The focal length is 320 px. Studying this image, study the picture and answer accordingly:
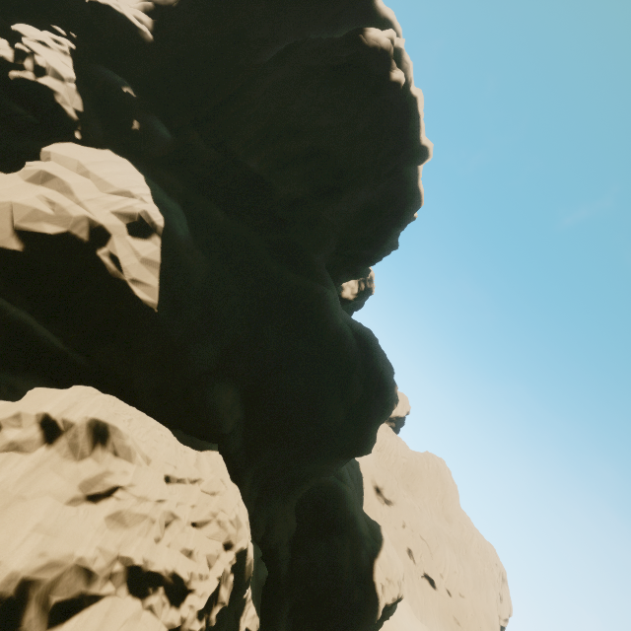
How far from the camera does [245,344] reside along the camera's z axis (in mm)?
27734

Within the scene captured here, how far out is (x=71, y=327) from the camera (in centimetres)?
1791

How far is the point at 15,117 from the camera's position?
17.1 meters

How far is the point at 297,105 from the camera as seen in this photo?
25719 millimetres

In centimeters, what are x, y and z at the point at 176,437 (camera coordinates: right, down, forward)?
(-873, 767, 1988)

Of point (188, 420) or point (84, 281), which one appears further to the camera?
point (188, 420)

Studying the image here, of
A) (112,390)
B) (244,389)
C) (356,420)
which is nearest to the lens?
(112,390)

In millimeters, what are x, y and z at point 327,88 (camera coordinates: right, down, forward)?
(949, -17501, 24297)

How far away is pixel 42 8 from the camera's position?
18.2 m

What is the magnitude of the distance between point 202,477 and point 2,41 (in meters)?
24.1

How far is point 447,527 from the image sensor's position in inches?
2749

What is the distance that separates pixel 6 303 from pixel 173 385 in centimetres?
998

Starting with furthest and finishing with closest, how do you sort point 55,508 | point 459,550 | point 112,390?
point 459,550 → point 112,390 → point 55,508

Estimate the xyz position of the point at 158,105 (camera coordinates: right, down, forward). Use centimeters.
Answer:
(-1132, -1516, 2272)

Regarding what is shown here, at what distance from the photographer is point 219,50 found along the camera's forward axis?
23297 millimetres

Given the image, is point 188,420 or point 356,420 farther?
point 356,420

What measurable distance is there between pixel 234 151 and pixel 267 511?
108 ft

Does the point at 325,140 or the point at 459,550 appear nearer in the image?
the point at 325,140

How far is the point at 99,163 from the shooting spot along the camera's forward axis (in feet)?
58.3

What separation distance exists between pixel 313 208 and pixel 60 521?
28.2 metres

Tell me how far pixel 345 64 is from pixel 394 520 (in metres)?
79.0

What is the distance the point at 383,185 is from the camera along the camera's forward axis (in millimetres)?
36938

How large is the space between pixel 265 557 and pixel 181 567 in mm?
20787
